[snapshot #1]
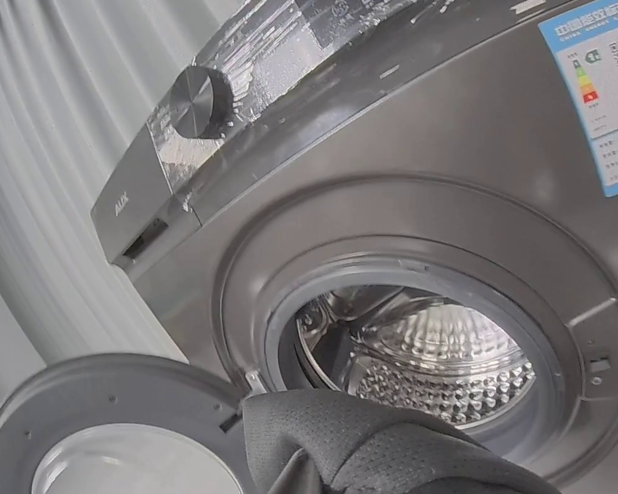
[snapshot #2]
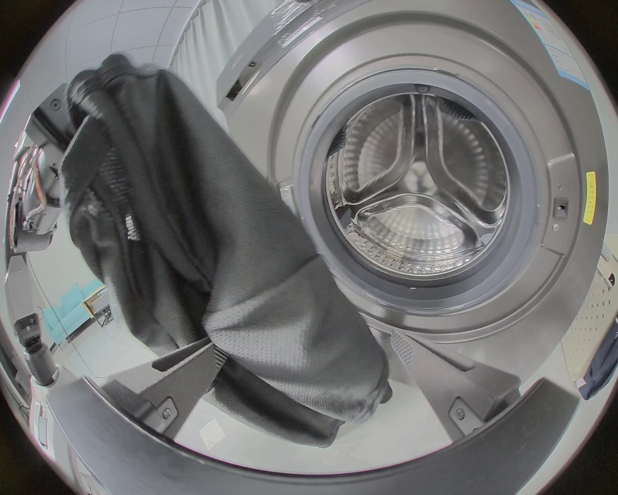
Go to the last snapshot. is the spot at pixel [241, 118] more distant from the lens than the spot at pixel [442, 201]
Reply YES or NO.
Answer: NO
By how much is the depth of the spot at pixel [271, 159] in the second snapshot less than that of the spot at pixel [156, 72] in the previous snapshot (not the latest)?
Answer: 59.3 cm
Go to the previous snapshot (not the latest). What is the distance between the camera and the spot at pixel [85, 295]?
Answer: approximately 167.4 cm
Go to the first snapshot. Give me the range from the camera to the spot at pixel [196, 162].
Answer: approximately 27.9 cm
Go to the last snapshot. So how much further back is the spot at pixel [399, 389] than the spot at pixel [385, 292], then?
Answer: approximately 6.5 cm
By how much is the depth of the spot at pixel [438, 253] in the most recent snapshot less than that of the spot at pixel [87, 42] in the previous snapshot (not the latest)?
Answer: 53.2 cm
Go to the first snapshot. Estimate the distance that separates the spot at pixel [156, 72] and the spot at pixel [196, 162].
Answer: approximately 82.7 cm
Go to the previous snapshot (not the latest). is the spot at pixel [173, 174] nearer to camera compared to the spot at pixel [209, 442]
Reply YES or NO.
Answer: YES
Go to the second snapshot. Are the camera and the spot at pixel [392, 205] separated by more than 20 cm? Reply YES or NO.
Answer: YES
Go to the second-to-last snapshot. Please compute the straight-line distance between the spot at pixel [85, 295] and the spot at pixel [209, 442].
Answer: approximately 175.7 cm
